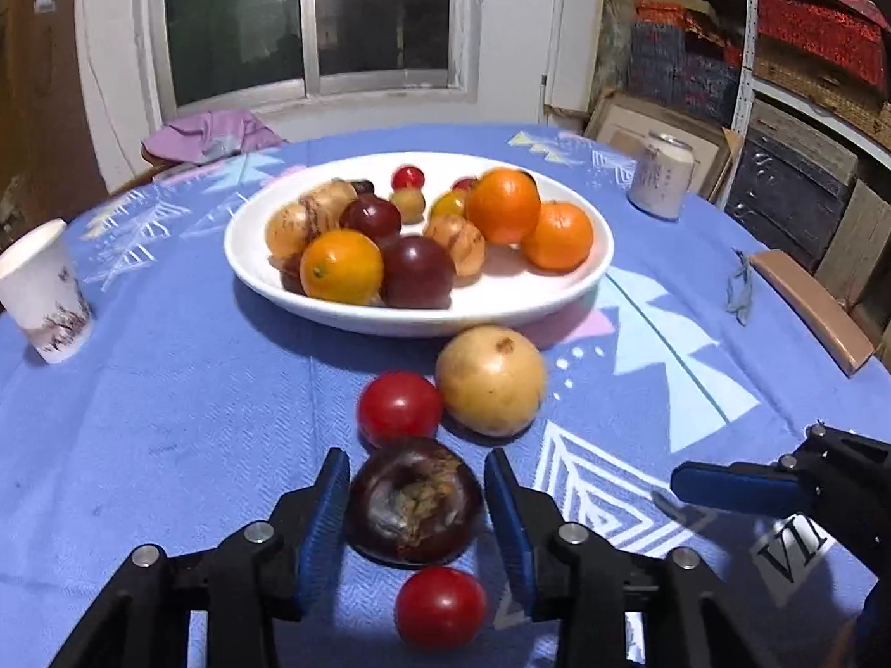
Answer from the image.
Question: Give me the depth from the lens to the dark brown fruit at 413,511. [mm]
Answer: 104

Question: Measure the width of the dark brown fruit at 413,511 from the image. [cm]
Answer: 3.9

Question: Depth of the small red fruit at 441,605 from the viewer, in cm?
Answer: 9.0

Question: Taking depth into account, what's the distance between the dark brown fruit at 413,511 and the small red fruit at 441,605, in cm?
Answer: 2.8

